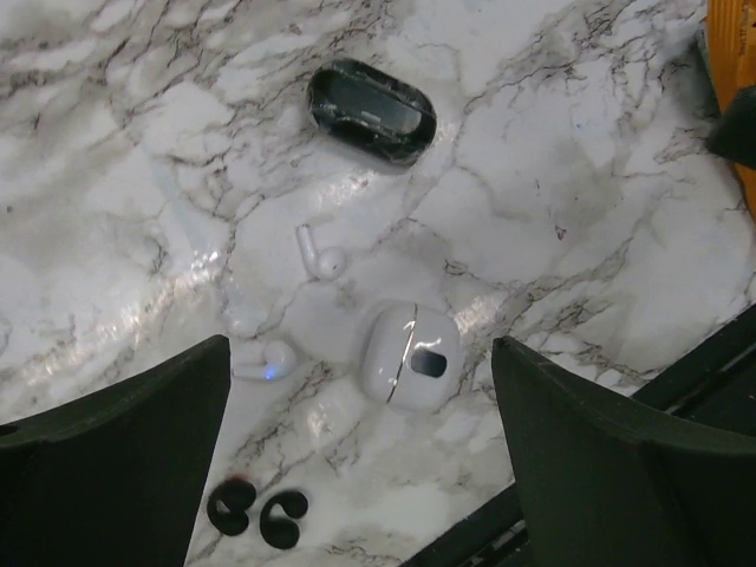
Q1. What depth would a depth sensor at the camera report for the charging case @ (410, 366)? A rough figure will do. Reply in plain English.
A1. The camera is 0.23 m from the charging case @ (410, 366).

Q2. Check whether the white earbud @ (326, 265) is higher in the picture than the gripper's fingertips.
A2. Yes.

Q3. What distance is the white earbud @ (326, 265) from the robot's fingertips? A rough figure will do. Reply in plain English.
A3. Something like 0.09 m.

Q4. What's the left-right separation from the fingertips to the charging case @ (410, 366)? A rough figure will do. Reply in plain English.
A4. Close to 0.02 m to the right.

